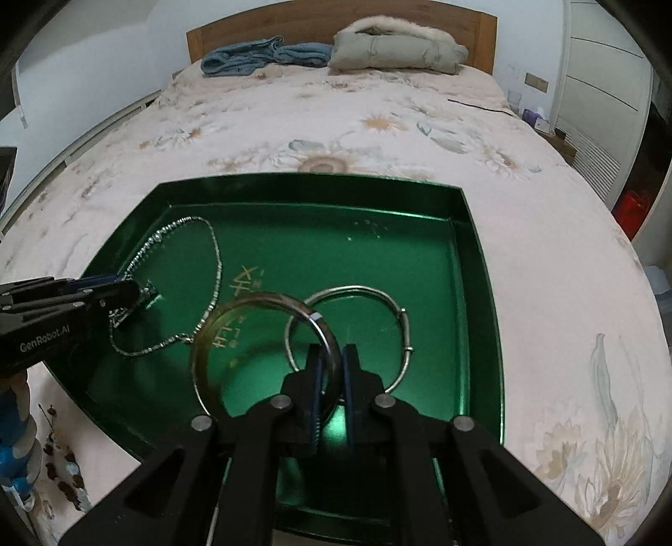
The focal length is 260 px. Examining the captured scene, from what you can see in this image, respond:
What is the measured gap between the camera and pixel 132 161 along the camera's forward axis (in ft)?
1.254

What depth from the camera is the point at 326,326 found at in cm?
11.3

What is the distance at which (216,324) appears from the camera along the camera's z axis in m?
0.123

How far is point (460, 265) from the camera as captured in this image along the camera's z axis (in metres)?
0.163

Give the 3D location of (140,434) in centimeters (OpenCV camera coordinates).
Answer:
(-11.5, 9.1, 10.1)

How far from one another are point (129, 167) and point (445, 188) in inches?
21.90

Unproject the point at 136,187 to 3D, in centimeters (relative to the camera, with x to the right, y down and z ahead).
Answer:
(-29.8, -14.5, 28.8)

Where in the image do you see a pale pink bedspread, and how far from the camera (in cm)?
(378, 139), 31.1 cm

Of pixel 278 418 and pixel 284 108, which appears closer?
pixel 278 418

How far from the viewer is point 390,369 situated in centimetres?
12.8

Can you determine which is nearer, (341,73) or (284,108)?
(284,108)

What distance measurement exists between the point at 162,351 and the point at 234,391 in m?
0.061

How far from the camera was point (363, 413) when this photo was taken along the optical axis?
70 millimetres

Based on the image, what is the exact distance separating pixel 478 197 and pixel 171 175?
38.6 centimetres

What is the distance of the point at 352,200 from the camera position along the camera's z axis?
0.205m

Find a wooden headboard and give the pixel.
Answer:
[474,25]

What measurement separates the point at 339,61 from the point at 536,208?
36.79 inches

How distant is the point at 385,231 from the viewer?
0.192 meters

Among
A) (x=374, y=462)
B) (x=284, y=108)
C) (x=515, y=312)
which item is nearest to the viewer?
(x=374, y=462)
